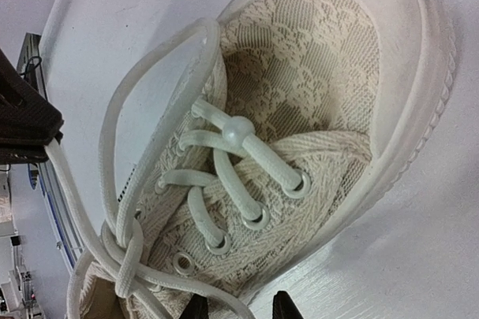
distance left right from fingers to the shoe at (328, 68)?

2.5 centimeters right.

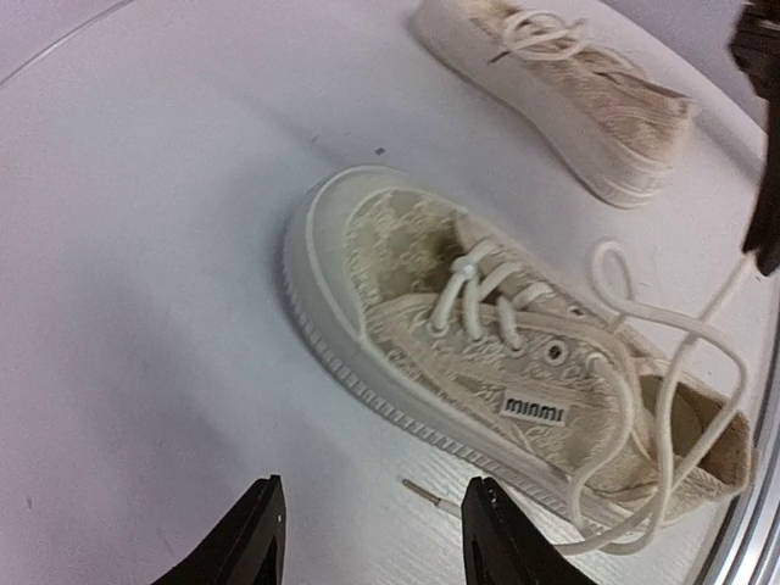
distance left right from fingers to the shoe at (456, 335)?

2.9 centimeters right.

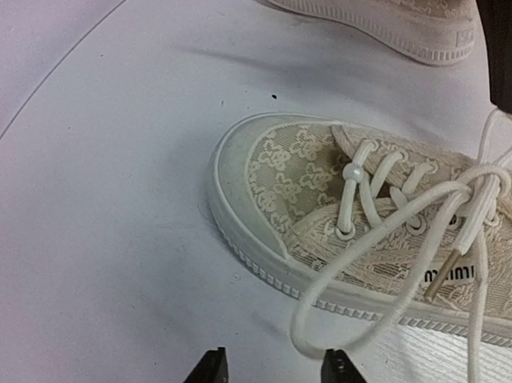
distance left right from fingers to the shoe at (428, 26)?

11.5 centimeters right.

